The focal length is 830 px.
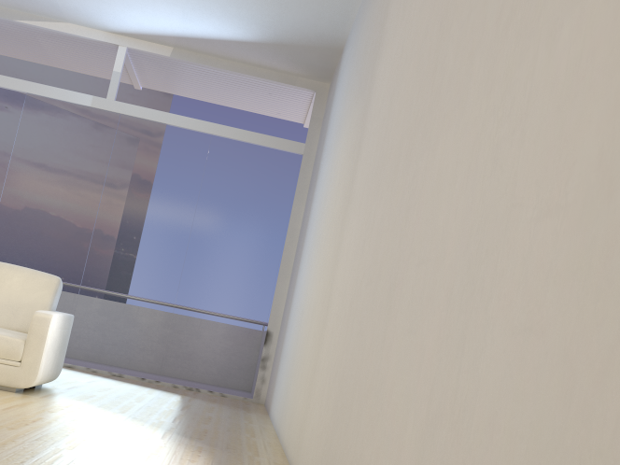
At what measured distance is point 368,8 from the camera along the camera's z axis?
19.8 feet

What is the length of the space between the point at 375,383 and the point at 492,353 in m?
1.11

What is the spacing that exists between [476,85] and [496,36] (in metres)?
0.14

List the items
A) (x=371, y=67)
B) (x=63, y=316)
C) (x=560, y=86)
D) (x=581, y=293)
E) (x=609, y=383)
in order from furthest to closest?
(x=63, y=316) → (x=371, y=67) → (x=560, y=86) → (x=581, y=293) → (x=609, y=383)

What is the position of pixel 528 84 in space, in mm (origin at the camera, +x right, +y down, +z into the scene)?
(422, -286, 1597)

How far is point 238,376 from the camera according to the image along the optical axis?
28.9ft

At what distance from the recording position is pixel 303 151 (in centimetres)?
915

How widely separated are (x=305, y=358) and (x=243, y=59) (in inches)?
190

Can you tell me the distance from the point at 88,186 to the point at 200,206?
1192 millimetres

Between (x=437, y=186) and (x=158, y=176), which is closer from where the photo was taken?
(x=437, y=186)

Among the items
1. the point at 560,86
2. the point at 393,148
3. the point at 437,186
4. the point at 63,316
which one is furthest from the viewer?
the point at 63,316

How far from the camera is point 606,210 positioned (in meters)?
1.10

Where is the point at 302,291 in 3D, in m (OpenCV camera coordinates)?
(-0.05, 0.47, 6.55)

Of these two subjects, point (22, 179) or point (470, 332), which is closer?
point (470, 332)

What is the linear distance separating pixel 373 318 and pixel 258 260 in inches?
244

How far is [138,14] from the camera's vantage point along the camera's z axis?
8.39m

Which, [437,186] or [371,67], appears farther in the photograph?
[371,67]

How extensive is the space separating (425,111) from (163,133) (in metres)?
6.70

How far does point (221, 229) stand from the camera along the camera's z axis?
29.5 ft

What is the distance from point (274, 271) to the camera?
8982mm

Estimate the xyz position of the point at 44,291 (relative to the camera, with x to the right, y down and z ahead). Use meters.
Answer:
(-1.98, 0.45, 6.26)

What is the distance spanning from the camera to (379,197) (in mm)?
3329

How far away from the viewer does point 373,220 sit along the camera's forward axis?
11.1ft
